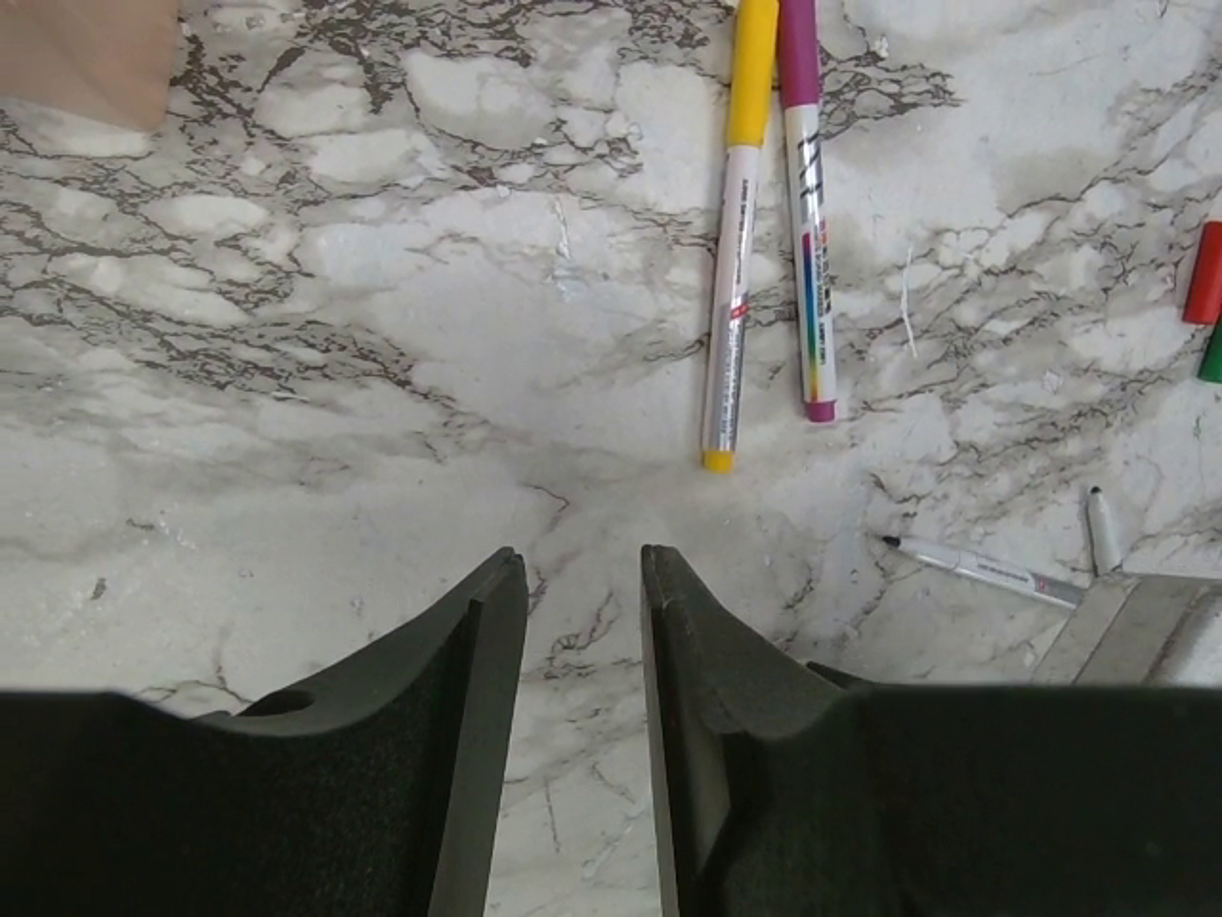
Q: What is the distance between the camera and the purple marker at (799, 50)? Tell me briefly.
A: Estimated at 8.7 inches.
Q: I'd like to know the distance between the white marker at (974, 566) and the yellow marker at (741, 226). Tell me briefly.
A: Around 6.9 inches, point to point.
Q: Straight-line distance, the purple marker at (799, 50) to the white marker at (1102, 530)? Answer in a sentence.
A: I'd say 9.7 inches.
